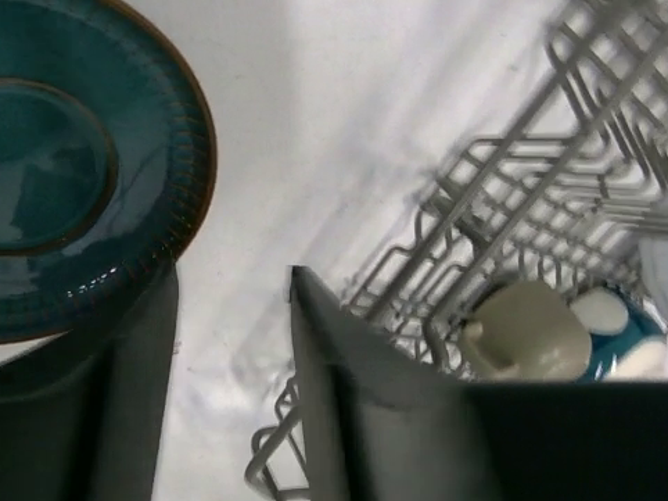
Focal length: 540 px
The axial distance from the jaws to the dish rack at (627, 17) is 6.1 inches.
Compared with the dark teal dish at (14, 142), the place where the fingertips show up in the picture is lower.
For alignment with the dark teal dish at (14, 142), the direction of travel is left.
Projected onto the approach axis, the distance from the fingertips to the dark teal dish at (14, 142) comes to 1.8 inches.
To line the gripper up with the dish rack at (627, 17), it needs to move 7.2 inches to the right.
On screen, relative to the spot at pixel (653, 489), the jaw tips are higher.
